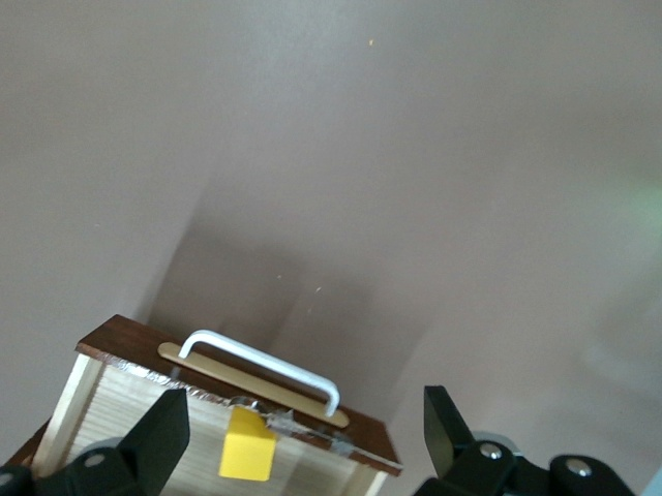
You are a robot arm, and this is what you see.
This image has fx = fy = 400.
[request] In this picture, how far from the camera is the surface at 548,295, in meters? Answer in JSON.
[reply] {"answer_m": 0.573}
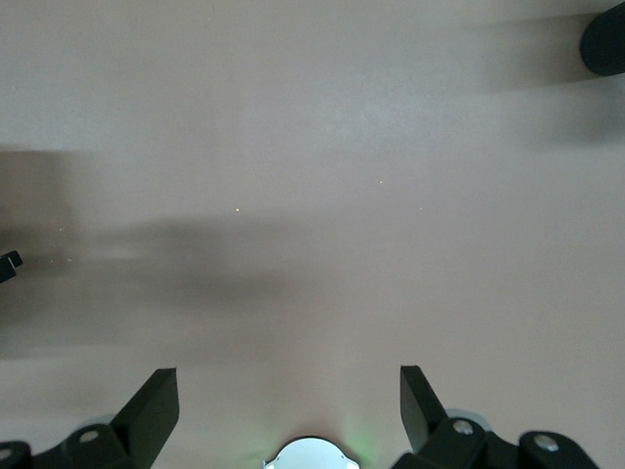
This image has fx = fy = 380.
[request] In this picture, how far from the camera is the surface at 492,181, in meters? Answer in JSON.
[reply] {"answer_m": 0.634}
